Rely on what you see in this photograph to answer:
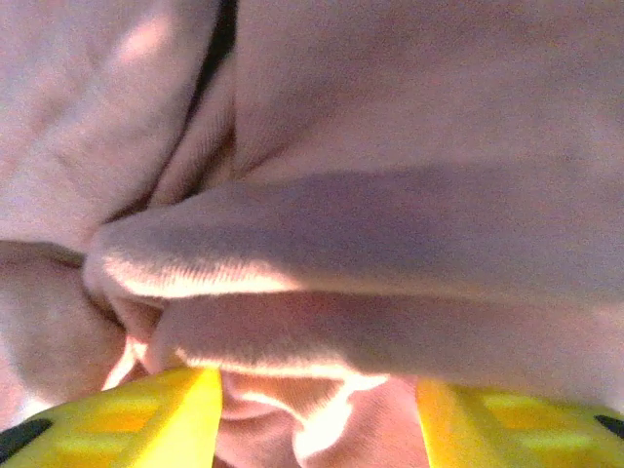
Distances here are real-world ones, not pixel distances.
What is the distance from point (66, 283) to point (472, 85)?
0.107 metres

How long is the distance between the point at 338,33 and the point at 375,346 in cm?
6.1

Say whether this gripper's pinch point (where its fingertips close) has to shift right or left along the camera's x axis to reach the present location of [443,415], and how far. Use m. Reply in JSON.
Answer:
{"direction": "right", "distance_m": 0.023}

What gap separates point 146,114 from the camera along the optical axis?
81 mm

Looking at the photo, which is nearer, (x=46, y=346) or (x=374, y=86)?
(x=374, y=86)

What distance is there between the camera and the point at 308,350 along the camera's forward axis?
0.250 ft

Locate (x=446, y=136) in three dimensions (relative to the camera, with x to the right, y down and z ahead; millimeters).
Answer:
(27, -20, 76)

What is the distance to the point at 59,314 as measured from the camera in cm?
9.7

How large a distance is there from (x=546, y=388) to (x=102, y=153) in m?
0.103

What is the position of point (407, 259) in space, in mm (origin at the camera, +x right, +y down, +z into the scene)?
(18, 4, 72)

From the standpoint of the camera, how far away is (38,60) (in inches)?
3.18

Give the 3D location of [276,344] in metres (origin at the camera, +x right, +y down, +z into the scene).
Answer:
(-0.008, 0.022, 0.078)

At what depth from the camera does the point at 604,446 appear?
55 millimetres

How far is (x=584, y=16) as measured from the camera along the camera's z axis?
2.62 inches

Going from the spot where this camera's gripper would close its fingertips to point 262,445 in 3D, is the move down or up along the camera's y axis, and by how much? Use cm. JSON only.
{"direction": "down", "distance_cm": 2.6}

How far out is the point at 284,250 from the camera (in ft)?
0.245

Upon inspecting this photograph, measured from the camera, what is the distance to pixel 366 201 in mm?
78

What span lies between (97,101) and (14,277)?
2.10 inches

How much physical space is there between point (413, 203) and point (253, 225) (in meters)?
0.033

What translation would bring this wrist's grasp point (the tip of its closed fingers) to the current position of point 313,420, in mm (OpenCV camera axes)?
(-1, 9, -3)

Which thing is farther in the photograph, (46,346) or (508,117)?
(46,346)

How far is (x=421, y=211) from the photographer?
7.5 centimetres

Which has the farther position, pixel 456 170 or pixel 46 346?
pixel 46 346

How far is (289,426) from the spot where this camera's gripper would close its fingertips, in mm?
24
